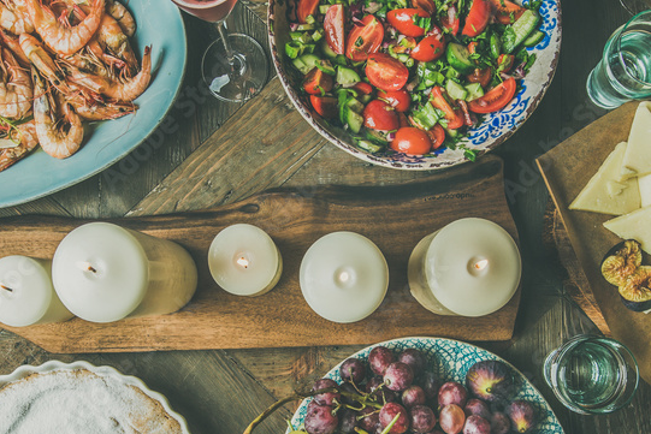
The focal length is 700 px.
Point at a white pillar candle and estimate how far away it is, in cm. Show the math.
Location: (122, 273)
Opposite edges: (53, 267), (195, 280)
Size in the image = √((195 - 53)² + (280 - 267)²) = 143 px
True size ≈ 9.7 cm
Distance = focal length × true size / size in the image = 700 × 9.7 / 143 = 47.5 cm
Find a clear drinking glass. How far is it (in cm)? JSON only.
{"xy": [641, 59], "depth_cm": 56.1}
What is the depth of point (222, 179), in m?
0.584
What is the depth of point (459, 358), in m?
0.530
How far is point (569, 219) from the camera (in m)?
0.534
